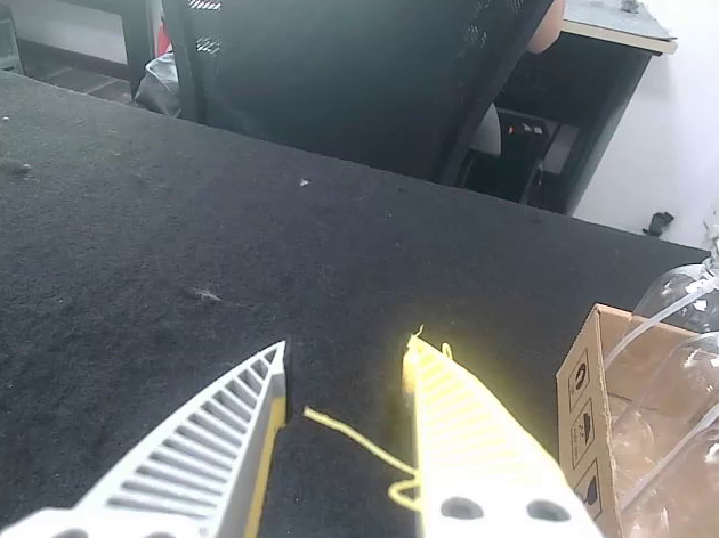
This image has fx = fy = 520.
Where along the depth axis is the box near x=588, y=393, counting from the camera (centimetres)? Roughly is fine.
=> approx. 24 centimetres
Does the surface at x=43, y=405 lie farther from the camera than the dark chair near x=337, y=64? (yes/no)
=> no
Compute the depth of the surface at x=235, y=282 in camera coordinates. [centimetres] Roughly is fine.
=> approx. 31 centimetres
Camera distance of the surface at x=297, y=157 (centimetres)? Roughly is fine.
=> approx. 45 centimetres
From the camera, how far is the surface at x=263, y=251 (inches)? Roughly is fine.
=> approx. 13 inches
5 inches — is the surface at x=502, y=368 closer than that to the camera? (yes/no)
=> no
